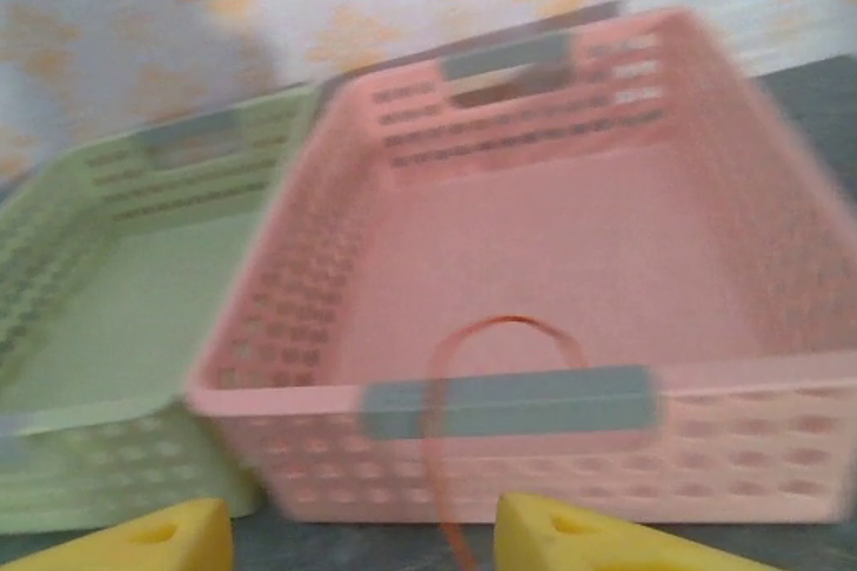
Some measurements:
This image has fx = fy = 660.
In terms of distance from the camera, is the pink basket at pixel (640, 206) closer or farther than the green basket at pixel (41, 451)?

farther

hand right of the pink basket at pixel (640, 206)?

no

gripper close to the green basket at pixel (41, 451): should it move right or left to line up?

left

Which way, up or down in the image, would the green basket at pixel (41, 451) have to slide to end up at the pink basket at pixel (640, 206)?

up

